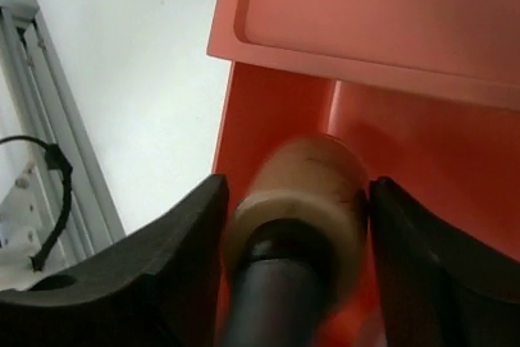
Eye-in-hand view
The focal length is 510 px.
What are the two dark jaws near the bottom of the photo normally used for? gripping and holding objects
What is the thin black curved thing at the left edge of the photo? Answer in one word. cable
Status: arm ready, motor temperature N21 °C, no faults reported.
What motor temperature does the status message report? The motor temperature is reported as N21 °C.
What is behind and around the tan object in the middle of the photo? There is a red plastic container next to a white surface.
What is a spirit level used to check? whether a surface is level
